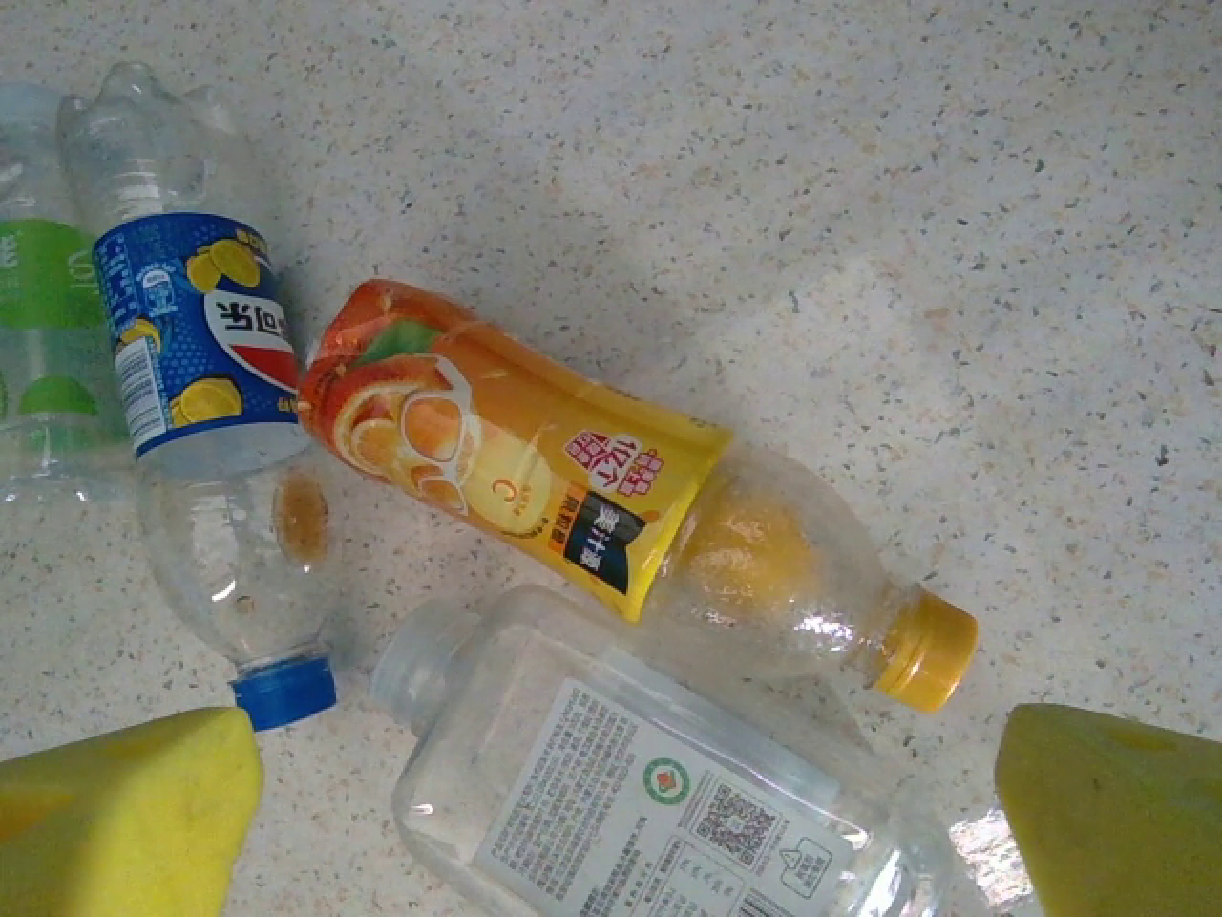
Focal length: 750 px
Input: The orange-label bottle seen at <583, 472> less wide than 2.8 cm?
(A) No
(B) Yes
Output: A
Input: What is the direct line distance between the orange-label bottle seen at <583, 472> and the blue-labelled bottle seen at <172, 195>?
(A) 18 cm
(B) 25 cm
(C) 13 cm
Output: A
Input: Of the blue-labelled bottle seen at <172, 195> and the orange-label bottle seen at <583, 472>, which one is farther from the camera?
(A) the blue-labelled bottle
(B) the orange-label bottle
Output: A
